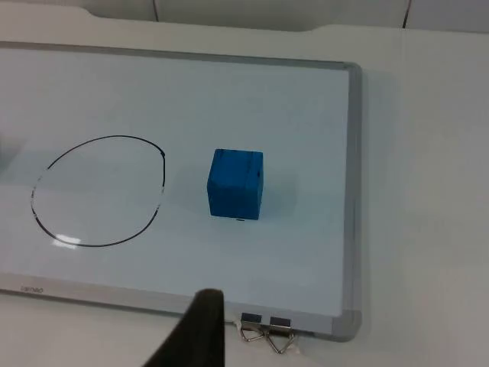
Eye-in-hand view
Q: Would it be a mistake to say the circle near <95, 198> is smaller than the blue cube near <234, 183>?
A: yes
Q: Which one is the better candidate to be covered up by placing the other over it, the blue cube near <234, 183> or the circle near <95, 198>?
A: the blue cube
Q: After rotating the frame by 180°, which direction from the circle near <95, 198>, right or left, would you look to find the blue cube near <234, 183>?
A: left
